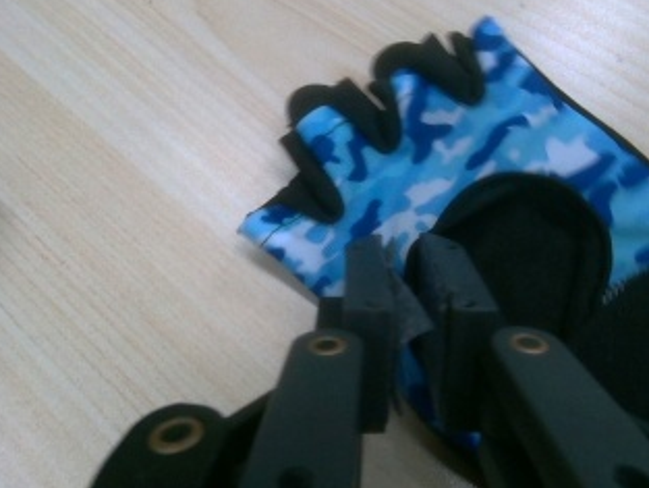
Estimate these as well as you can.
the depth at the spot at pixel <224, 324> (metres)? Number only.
0.114
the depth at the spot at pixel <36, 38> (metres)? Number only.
0.154
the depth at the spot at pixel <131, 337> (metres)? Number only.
0.114
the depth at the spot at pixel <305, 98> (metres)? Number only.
0.131
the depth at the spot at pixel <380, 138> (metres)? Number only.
0.123
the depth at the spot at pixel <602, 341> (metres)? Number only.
0.086
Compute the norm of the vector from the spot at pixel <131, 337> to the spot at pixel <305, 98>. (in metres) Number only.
0.079
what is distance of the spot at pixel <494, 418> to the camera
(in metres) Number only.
0.065
